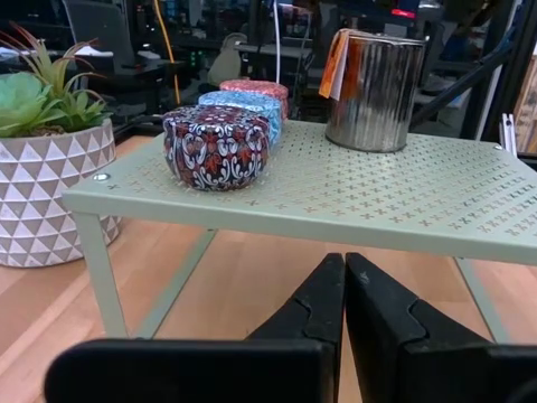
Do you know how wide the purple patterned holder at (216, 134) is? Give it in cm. 5.5 cm
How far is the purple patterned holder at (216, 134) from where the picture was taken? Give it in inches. 7.2 in
